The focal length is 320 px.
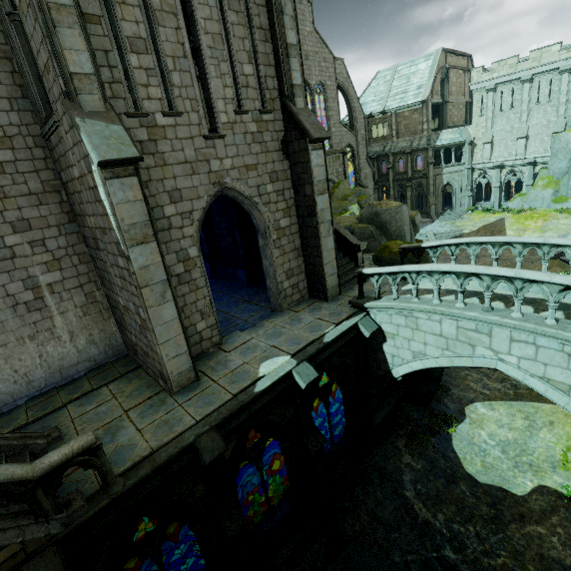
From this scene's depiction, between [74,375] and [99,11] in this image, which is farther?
[74,375]

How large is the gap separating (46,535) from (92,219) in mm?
6797

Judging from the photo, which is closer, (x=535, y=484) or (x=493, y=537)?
(x=493, y=537)

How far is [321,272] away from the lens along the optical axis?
12.4 metres

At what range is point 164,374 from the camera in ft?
27.8

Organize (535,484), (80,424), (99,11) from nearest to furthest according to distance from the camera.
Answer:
1. (99,11)
2. (80,424)
3. (535,484)

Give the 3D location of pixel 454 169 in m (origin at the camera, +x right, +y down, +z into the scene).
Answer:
(21.82, -15.07, 40.92)

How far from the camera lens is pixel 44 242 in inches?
376

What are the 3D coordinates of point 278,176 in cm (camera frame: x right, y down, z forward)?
(-28, -394, 1133)

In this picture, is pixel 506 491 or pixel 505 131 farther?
pixel 505 131

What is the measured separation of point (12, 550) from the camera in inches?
207

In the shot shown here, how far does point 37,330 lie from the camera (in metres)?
9.59

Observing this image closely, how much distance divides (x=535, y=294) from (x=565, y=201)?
33.1 metres

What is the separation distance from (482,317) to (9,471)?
10439 millimetres

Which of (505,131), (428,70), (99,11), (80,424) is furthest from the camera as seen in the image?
(428,70)

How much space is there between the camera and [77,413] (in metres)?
8.68

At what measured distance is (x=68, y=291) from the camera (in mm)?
10024

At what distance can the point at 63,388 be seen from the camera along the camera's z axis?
9851mm

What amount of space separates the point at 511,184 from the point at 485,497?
44213mm

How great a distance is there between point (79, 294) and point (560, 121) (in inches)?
1807

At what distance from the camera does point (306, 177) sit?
442 inches

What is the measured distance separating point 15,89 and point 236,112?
243 inches

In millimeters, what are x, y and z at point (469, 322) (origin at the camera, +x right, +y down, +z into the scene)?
(5160, 1035, 9061)
